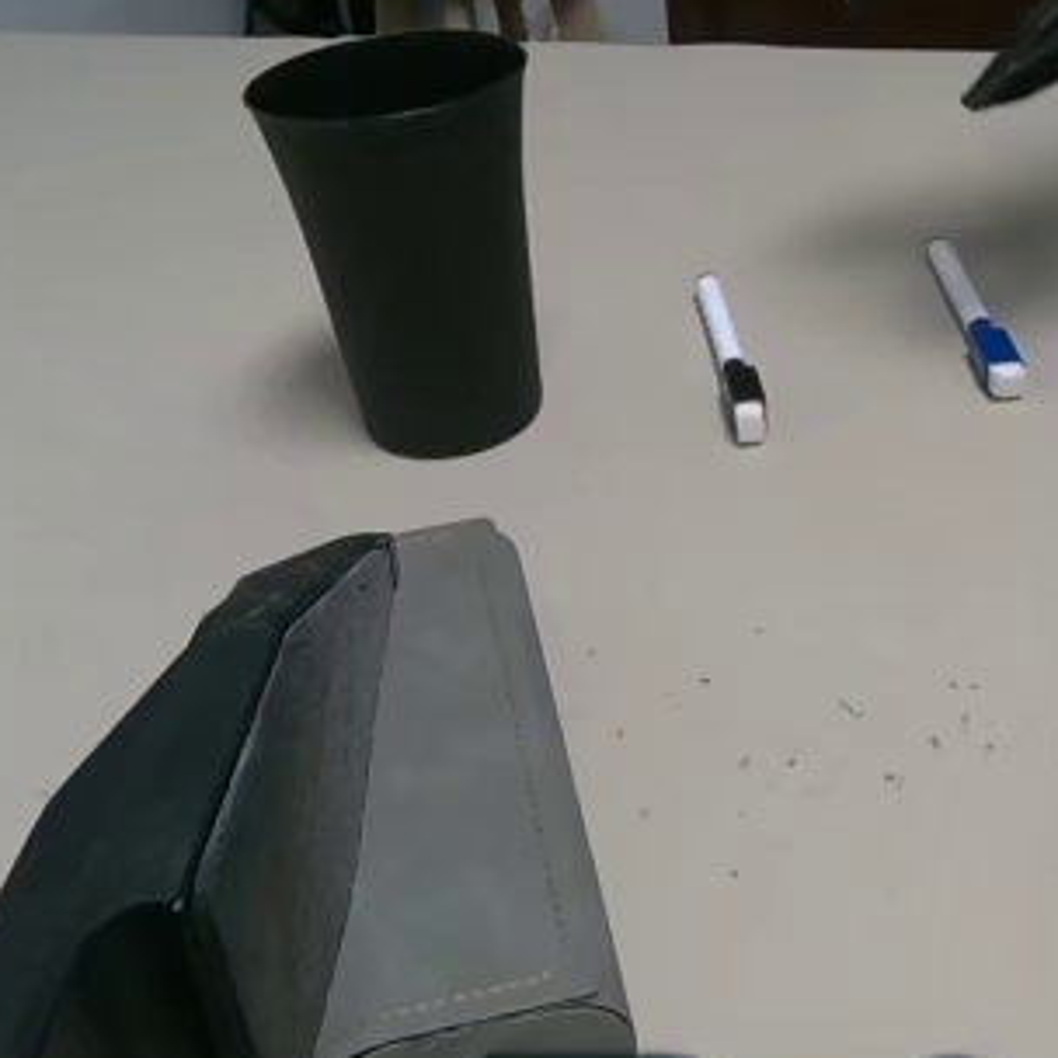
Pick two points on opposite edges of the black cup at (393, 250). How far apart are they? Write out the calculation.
Actual span ≈ 12.9 cm
Edge pixels: (382, 37), (404, 454)
Span in the image = √((404 - 382)² + (454 - 37)²) = 418 px
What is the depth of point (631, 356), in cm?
47.4
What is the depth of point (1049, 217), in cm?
53.7
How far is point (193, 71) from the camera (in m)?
0.80
